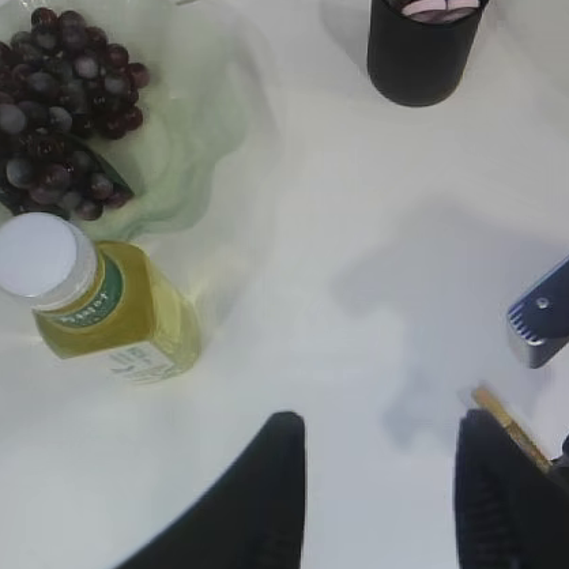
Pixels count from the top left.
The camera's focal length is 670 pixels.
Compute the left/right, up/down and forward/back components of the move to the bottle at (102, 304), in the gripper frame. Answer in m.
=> left 0.132, then down 0.055, then forward 0.198
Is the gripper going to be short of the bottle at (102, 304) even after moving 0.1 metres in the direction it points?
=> yes
